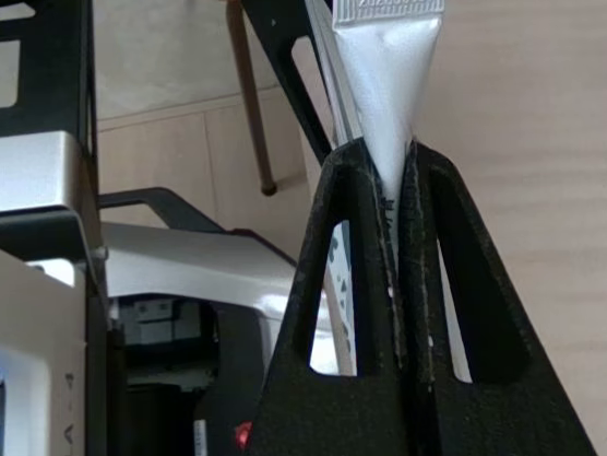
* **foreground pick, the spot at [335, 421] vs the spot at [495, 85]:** the spot at [335, 421]
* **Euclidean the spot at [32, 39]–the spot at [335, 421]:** 484 mm
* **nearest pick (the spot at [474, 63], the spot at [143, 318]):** the spot at [474, 63]
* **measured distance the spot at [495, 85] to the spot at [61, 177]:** 292 mm
